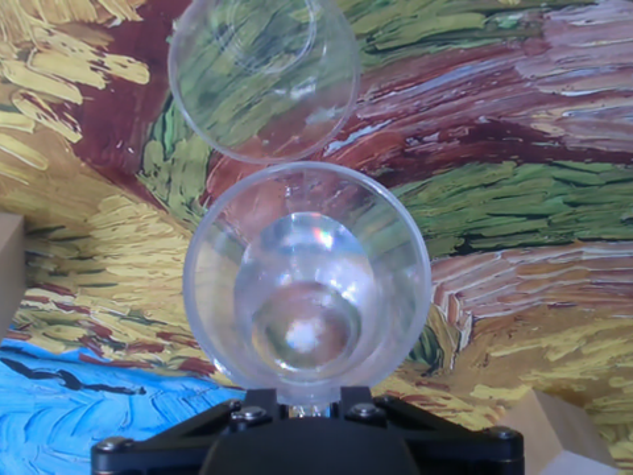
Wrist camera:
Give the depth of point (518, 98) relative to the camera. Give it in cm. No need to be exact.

roughly 35 centimeters

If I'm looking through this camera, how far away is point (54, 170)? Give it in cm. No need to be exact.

roughly 34 centimeters

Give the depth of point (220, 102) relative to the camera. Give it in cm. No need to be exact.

roughly 33 centimeters

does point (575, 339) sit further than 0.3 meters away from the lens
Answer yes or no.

yes

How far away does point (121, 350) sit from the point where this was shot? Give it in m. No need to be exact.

roughly 0.41 meters

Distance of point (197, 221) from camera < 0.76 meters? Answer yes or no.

yes

